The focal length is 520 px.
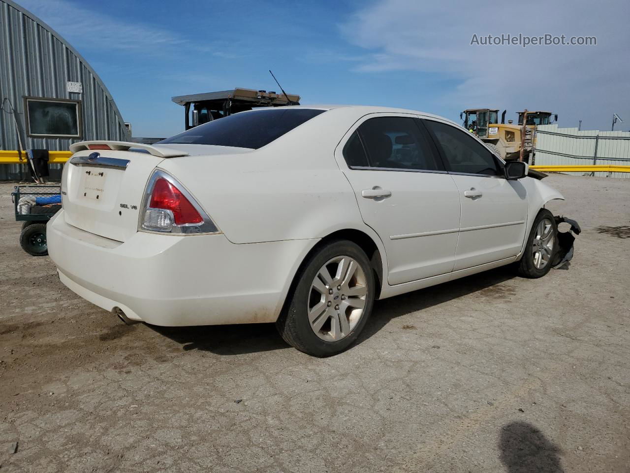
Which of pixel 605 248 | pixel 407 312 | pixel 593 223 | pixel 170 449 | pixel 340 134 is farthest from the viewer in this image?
pixel 593 223

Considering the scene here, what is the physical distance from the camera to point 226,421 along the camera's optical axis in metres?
2.56

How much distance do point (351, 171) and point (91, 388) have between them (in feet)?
6.54

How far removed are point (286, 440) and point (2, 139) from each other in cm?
1529

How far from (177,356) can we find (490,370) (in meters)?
1.95

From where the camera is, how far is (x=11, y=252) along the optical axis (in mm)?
6305

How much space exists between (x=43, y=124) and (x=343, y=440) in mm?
15512

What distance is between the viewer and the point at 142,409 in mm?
2641

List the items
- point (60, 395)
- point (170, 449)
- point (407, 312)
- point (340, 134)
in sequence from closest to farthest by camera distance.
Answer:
point (170, 449) < point (60, 395) < point (340, 134) < point (407, 312)

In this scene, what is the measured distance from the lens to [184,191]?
2.66m

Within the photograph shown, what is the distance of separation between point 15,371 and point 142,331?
86 cm

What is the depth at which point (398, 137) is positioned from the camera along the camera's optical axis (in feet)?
12.9

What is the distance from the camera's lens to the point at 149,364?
3184mm

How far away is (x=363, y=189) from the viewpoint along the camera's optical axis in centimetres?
338

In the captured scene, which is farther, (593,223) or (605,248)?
(593,223)

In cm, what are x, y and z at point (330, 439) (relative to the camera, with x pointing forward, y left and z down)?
(244, -8, 95)

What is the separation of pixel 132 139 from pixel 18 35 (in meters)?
3.95

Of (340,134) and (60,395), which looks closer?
(60,395)

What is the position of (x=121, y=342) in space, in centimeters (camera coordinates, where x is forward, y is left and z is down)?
(351, 130, 71)

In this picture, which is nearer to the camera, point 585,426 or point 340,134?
point 585,426

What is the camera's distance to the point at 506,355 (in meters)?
3.43

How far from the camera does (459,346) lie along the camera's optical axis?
3572mm

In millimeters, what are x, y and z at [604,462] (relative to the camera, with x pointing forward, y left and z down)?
(2299, -1278, 996)
